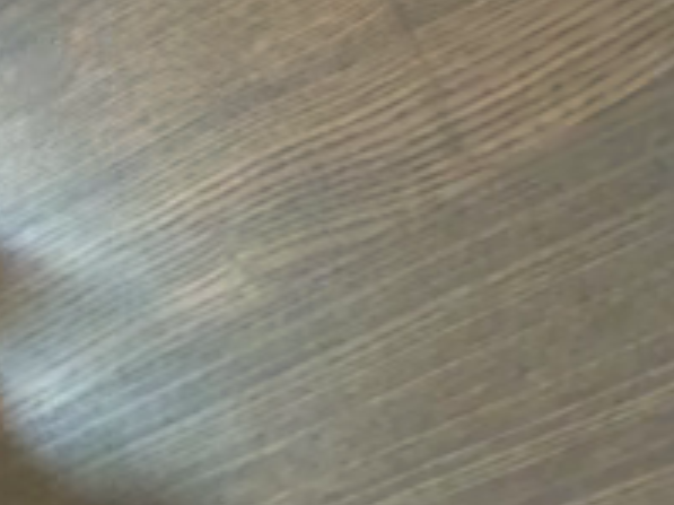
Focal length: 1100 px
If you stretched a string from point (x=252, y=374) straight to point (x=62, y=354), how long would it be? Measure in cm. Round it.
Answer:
6 cm
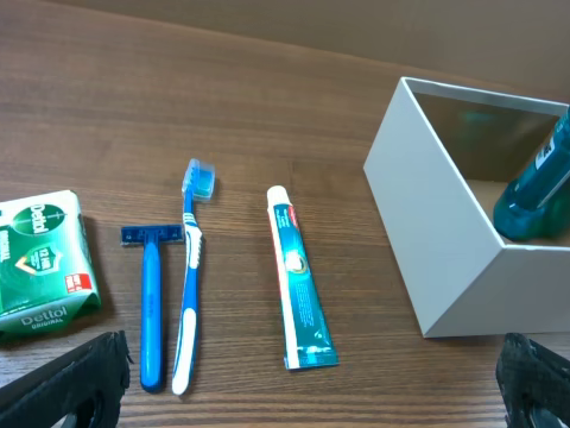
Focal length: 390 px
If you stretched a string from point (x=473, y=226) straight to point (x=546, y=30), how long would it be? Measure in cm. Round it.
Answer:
56 cm
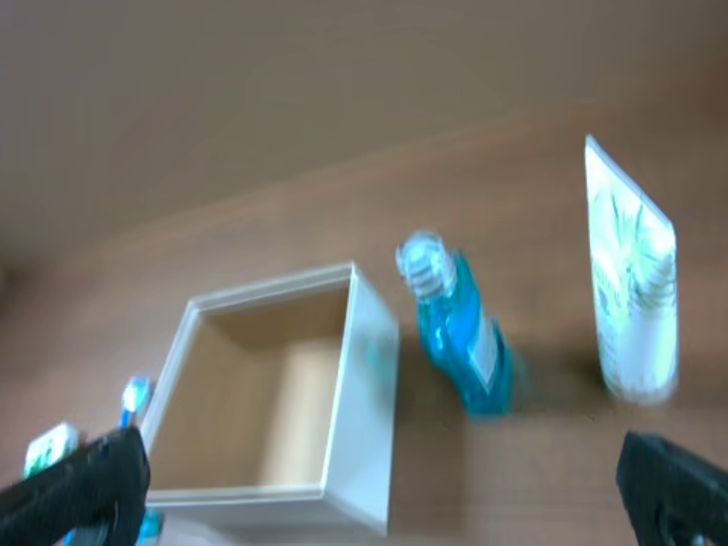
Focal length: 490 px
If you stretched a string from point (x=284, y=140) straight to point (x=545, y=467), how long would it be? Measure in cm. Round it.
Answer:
54 cm
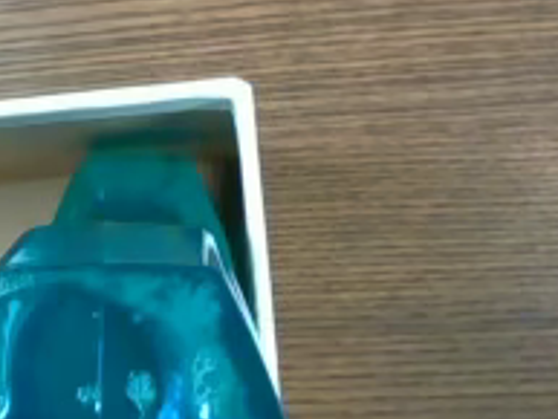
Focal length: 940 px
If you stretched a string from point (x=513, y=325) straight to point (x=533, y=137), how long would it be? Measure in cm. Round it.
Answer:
5 cm
